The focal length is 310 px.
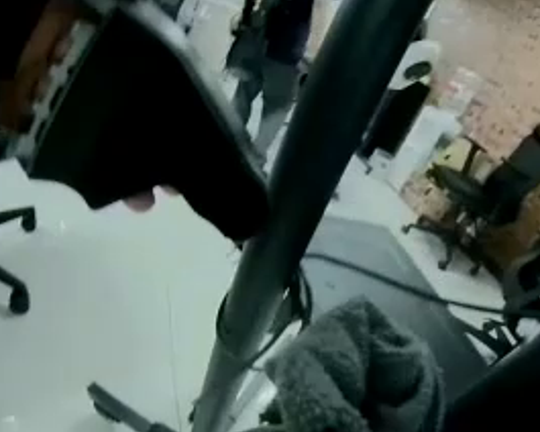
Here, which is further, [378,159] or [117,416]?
[378,159]

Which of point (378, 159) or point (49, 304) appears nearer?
point (49, 304)

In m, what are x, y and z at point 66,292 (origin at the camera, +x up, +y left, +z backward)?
(-0.225, 0.675, -0.926)

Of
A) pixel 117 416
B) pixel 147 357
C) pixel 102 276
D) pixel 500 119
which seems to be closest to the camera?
pixel 117 416

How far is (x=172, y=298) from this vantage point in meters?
1.057

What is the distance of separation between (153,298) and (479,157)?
2.649m

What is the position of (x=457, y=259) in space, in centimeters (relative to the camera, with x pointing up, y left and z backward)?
(-31.9, -149.6, -216.3)

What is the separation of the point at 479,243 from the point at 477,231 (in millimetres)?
114

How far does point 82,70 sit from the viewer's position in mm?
120

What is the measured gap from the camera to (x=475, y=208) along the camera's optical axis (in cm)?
189.1

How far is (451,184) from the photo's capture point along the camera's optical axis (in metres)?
2.010

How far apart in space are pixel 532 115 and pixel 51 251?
3430 mm

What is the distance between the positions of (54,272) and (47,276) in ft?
0.090

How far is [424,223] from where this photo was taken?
241.9 centimetres

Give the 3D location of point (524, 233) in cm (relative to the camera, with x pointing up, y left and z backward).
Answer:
(-7.2, -205.8, -199.9)

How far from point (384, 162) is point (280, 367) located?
3.246m

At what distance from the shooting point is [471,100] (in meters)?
2.673

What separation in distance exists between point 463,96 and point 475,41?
0.709m

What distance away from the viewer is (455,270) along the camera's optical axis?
203.3cm

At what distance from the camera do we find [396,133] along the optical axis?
2993 millimetres

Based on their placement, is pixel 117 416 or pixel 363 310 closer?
pixel 363 310

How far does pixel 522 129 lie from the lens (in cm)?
220.1

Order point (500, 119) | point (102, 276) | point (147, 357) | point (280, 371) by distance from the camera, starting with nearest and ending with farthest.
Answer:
point (280, 371)
point (147, 357)
point (102, 276)
point (500, 119)
